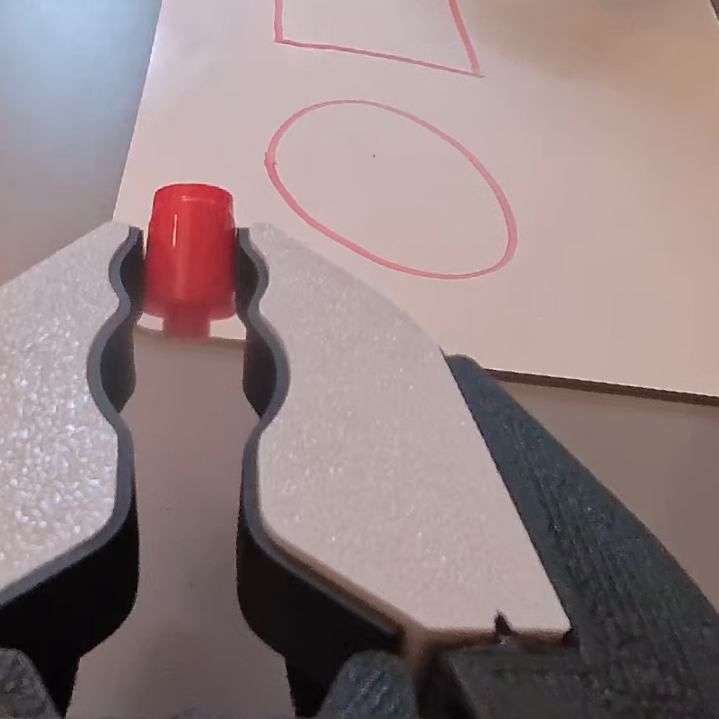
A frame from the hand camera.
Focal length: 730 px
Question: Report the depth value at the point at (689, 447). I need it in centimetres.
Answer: 23.3cm

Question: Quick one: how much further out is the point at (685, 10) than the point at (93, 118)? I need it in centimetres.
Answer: 9.7cm

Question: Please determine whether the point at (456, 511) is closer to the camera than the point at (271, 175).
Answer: Yes

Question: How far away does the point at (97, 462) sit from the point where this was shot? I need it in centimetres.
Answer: 7.6cm

